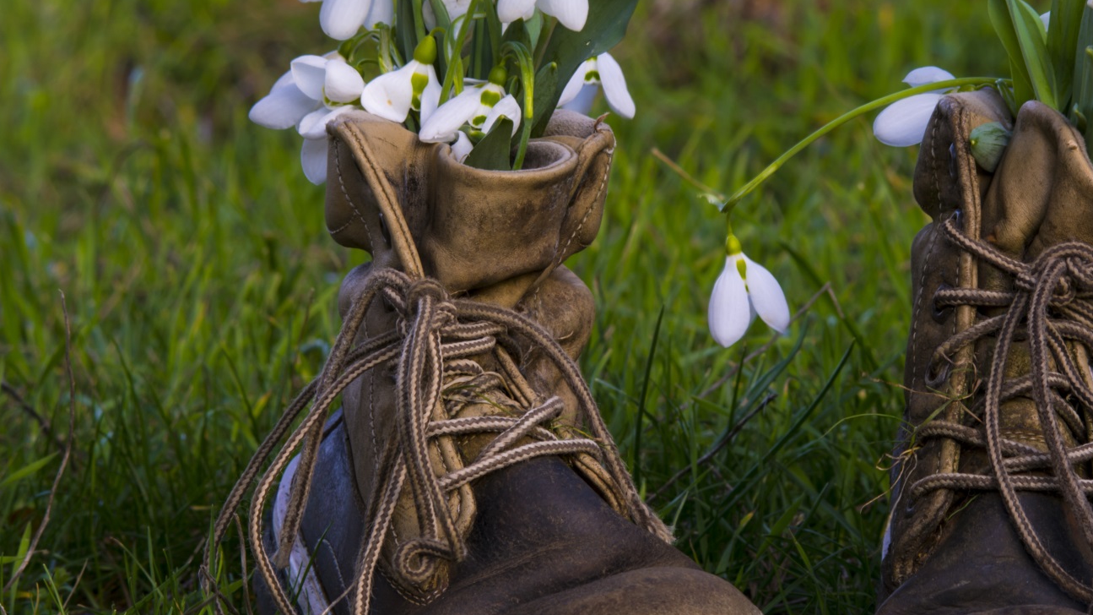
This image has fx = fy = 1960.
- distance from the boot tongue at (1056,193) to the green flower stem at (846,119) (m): 0.073
